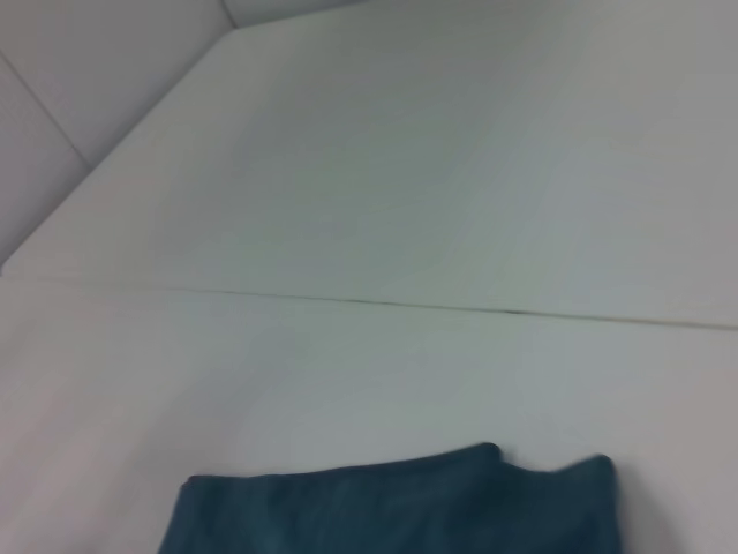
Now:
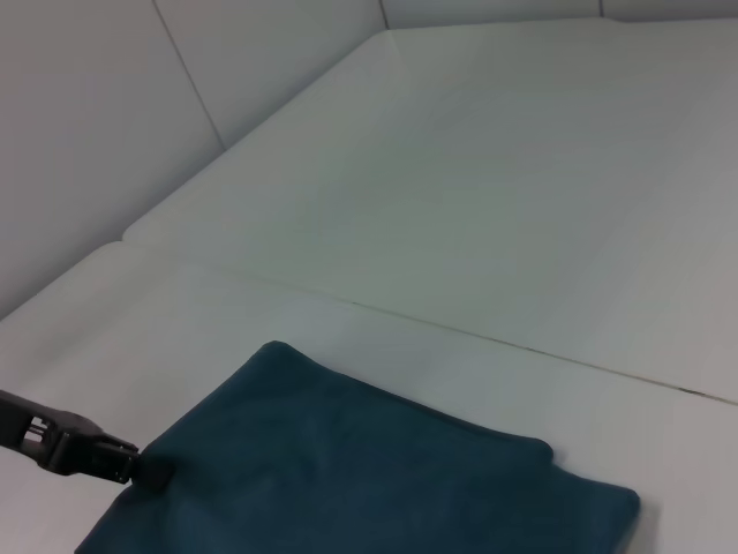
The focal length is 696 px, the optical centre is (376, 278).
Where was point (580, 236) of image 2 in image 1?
[418, 194]
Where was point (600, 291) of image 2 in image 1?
[436, 239]
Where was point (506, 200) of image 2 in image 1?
[354, 173]
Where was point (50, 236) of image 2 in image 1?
out of view
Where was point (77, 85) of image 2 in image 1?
out of view
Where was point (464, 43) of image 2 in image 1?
[307, 31]
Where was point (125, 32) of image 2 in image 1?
out of view
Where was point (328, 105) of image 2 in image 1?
[186, 110]
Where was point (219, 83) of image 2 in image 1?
[73, 104]
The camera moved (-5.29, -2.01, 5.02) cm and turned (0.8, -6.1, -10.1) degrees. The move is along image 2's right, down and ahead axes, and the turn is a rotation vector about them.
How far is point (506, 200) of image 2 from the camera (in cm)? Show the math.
Match in image 1: (354, 173)
Lens distortion: small
With the camera's turn undone = (354, 173) rotated by (-0.8, 6.1, 10.1) degrees = (446, 187)
Parallax in x = 446 - 506 = -60 px
Pixels from centre = 446 - 376 = 70 px
Depth = (focal length × move right - pixels from centre × move ahead) / parallax = (696 × (-5.29) - 70 × 5.02) / (-60) = (-3681.84 - 351.4) / (-60) = -4033.24 / (-60) = 67.2 cm
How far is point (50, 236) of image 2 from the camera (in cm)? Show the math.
Match in image 1: out of view, so can't triangulate
Depth ≈ 89.7 cm
